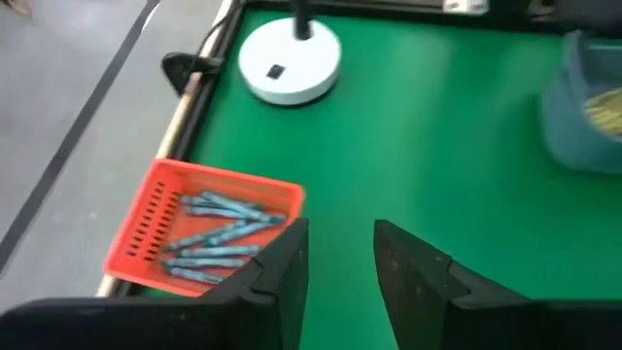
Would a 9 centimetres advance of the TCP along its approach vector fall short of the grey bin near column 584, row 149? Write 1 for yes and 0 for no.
1
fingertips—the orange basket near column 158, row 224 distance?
~27.0 centimetres
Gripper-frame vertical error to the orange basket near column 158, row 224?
Down by 9.8 centimetres
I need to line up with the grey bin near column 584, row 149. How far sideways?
Right by 24.7 centimetres
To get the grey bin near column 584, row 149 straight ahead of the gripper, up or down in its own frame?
Down
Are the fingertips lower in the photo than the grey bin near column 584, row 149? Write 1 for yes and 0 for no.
1
